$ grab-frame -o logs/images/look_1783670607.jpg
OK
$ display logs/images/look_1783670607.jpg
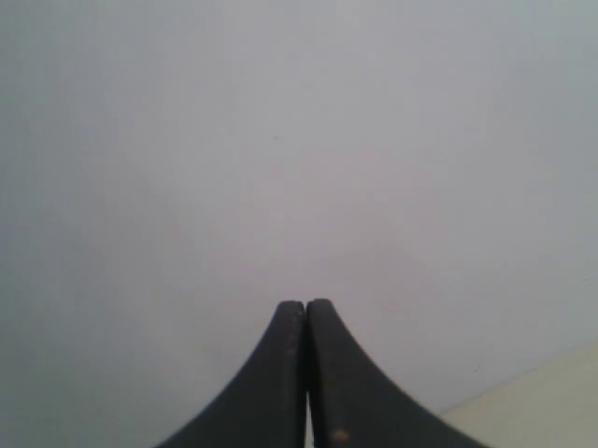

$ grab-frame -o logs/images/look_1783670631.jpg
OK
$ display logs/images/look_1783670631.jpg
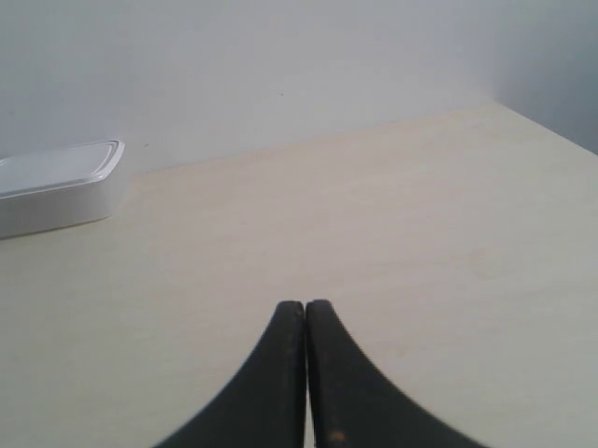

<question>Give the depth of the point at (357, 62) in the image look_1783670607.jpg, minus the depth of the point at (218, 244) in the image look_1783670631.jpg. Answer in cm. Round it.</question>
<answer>9 cm</answer>
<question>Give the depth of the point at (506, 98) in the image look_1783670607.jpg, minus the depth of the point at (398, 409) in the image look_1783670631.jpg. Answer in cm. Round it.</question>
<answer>52 cm</answer>
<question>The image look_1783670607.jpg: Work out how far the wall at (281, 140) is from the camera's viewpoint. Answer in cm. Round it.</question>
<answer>61 cm</answer>
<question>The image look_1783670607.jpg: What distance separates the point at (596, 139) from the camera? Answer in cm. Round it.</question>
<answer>60 cm</answer>
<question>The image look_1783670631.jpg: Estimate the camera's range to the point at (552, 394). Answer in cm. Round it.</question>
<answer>29 cm</answer>
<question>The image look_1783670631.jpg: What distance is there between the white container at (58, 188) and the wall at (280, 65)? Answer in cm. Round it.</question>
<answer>34 cm</answer>
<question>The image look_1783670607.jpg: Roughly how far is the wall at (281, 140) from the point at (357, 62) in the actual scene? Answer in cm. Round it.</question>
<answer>14 cm</answer>
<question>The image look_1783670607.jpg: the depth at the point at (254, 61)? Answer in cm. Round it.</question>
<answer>59 cm</answer>
